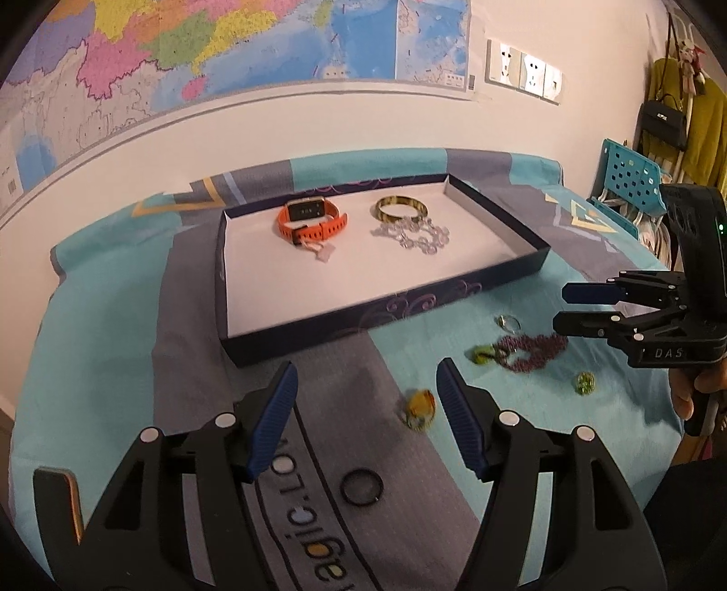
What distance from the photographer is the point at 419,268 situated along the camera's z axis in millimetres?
249

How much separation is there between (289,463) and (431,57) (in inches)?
19.95

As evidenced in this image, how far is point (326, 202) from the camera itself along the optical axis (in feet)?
0.97

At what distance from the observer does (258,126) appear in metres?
0.30

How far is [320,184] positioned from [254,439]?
0.36 metres

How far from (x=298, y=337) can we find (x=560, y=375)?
0.19m

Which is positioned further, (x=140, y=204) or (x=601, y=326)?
(x=140, y=204)

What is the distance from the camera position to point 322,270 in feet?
0.79

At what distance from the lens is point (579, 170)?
584 millimetres

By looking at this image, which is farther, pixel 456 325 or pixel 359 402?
pixel 456 325

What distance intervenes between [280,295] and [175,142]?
27.7 centimetres

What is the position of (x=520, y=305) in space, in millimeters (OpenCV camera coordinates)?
(136, 11, 219)

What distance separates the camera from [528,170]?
49.3 cm

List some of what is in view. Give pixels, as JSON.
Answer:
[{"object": "blue perforated chair", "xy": [631, 177]}, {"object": "map", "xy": [226, 46]}, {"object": "silver ring", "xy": [508, 323]}, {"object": "orange watch", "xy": [309, 218]}, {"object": "purple bead bracelet", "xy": [531, 352]}, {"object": "orange-yellow ring", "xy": [418, 409]}]

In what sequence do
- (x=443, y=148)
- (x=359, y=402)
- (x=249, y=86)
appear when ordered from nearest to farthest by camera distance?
(x=359, y=402)
(x=249, y=86)
(x=443, y=148)

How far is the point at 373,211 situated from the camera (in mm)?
318

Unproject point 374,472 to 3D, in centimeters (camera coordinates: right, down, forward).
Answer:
(0.4, 9.6, 12.7)

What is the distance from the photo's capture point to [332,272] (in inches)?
9.47
